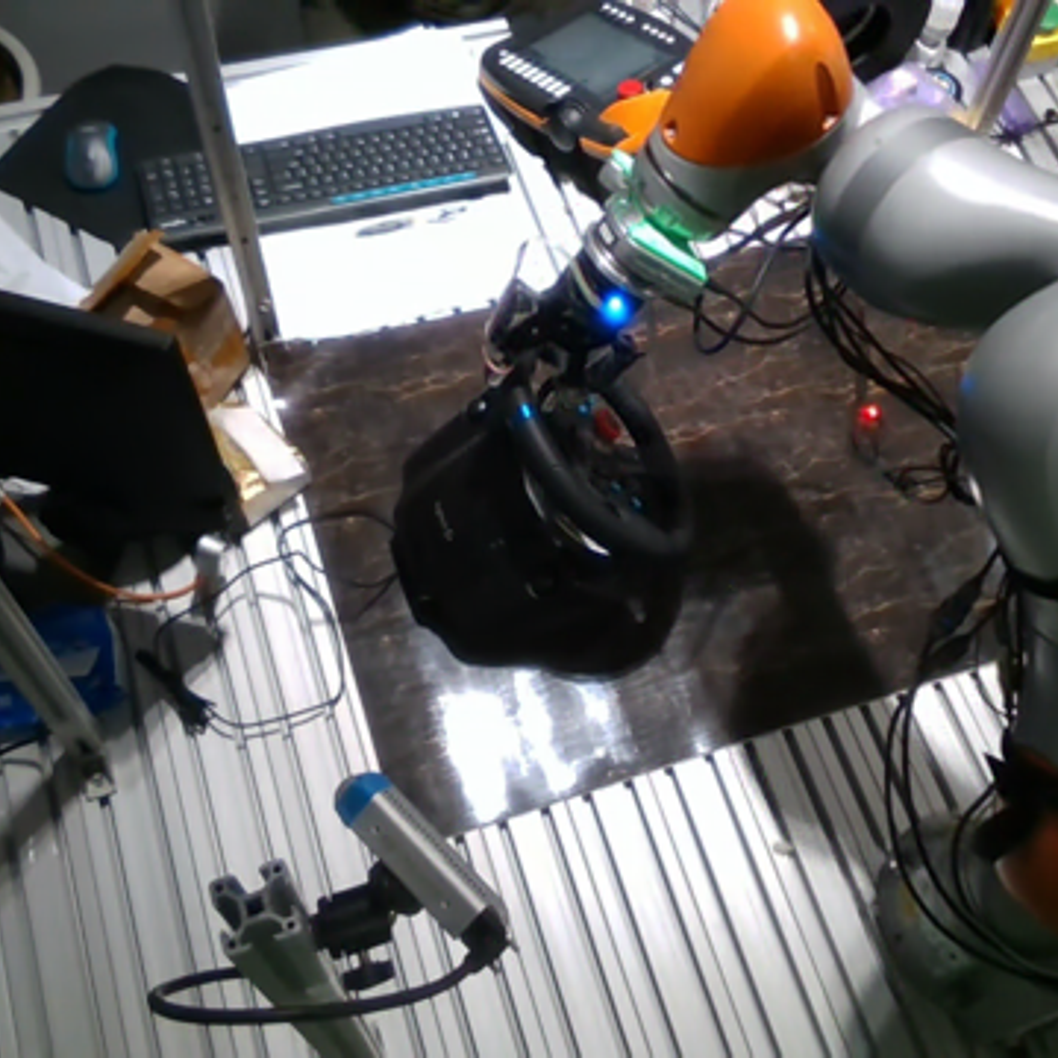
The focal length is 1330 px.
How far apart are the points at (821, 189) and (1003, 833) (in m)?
0.482
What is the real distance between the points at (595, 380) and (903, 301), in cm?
40.2
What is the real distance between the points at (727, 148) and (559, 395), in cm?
31.1
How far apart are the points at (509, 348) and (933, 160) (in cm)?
45.5
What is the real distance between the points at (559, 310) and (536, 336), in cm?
3.3
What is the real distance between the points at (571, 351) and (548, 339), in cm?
3.0
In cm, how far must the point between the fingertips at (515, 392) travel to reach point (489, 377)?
3.5
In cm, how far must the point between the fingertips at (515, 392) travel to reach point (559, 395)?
4.2
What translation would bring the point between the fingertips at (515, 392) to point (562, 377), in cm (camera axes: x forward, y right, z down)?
-0.3, 4.5, -1.4
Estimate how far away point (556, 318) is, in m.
1.190
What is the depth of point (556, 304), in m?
1.179
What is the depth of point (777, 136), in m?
1.025
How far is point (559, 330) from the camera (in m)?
1.190
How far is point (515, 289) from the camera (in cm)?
117.2
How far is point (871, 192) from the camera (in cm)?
89.9
